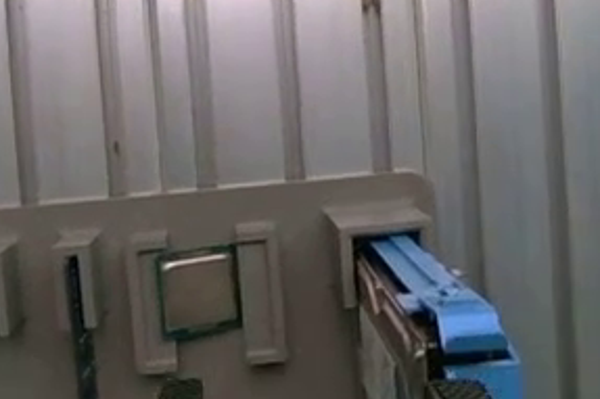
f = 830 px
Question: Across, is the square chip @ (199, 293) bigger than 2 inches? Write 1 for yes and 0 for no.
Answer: 0

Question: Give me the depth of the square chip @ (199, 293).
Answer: Close to 36 centimetres.

